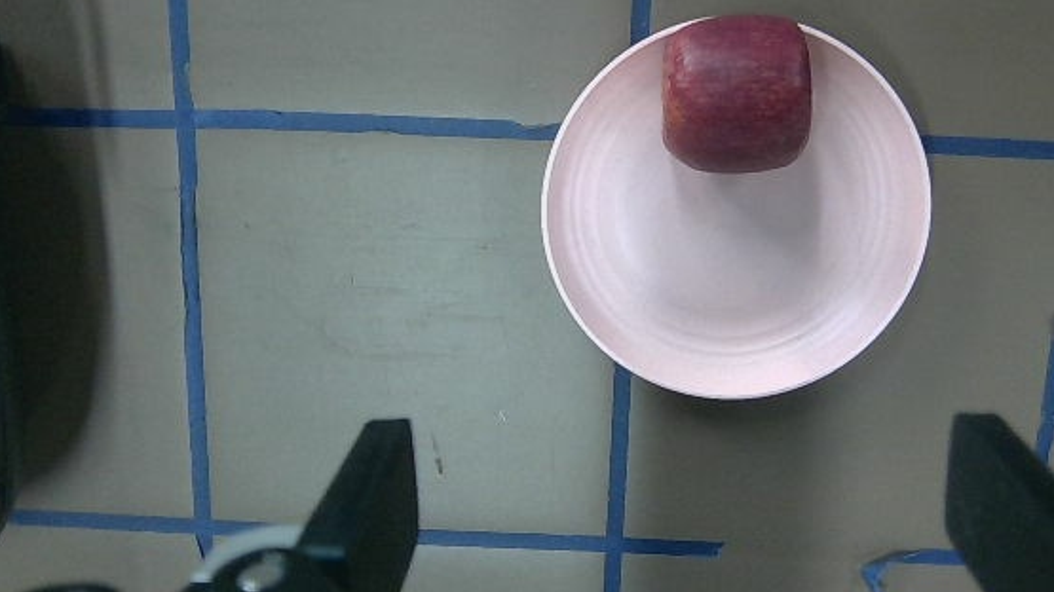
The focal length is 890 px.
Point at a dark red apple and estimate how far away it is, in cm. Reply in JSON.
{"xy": [737, 71], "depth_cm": 38.3}
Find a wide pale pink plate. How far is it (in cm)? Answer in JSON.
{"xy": [728, 285], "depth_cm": 47.6}
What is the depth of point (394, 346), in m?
0.493
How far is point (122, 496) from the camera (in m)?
0.513
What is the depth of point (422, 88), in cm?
46.6
